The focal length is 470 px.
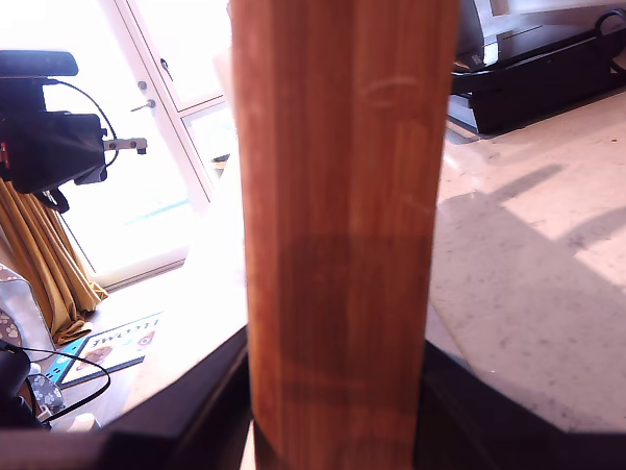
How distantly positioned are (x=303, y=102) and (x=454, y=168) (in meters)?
0.515

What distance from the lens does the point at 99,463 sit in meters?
0.053

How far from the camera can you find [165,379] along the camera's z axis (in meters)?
0.371

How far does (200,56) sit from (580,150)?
244.1cm

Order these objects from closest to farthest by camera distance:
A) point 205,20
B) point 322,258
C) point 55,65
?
point 322,258 → point 55,65 → point 205,20

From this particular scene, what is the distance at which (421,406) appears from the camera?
10.2cm

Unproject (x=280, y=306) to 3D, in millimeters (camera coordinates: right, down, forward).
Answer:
(-6, 14, 93)

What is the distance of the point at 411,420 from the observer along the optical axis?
4.20 inches

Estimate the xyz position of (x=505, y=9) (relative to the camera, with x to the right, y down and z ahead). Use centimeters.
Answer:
(31.3, -36.6, 77.1)

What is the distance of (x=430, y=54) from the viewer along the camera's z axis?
78 millimetres

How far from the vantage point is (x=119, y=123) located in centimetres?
263.6

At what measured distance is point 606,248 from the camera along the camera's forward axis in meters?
0.331

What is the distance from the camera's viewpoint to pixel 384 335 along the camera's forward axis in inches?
3.84

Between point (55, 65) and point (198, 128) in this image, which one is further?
point (198, 128)

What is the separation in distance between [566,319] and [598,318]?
0.017 metres

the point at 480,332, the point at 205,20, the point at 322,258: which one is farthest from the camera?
the point at 205,20

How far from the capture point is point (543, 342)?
0.897ft

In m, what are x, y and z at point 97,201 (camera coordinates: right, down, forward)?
(-1.267, -0.197, 2.813)

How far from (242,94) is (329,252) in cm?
3.3

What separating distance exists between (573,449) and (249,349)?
6.4 centimetres

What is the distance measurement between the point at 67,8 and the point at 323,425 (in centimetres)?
282.9

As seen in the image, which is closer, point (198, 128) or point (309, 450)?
point (309, 450)

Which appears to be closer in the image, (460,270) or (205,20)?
(460,270)
